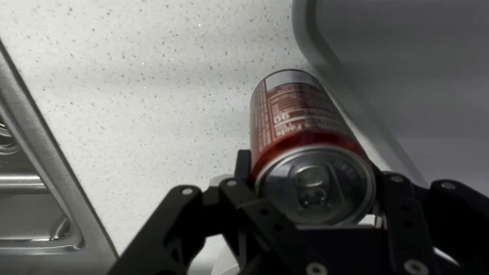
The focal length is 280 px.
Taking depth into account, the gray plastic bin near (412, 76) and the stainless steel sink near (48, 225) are 53.9 cm apart.
